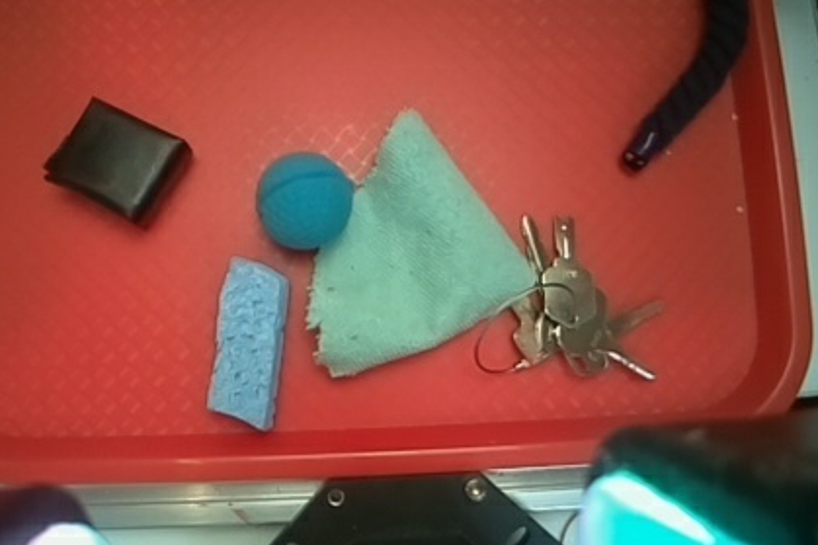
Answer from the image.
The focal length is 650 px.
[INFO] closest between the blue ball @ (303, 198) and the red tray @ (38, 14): The blue ball.
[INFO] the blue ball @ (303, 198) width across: 4 centimetres.
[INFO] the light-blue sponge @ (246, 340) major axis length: 7 centimetres.
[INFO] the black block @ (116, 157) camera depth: 27 centimetres.
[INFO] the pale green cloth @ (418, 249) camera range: 28 centimetres.
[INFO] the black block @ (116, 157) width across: 5 centimetres.
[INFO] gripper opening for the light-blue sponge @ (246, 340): 3 centimetres.
